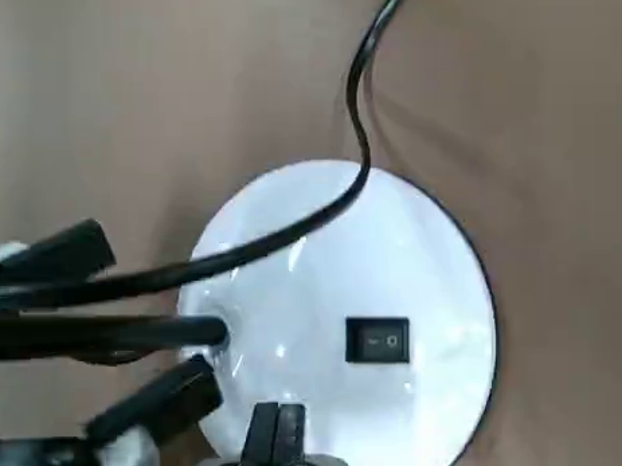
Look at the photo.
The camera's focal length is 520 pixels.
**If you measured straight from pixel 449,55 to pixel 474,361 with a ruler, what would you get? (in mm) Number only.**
115

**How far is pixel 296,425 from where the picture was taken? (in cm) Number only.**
13.4

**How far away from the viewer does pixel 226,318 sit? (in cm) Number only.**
21.9

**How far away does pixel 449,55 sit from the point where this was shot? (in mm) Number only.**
202

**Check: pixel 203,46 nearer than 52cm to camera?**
Yes

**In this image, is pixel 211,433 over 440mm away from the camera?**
No

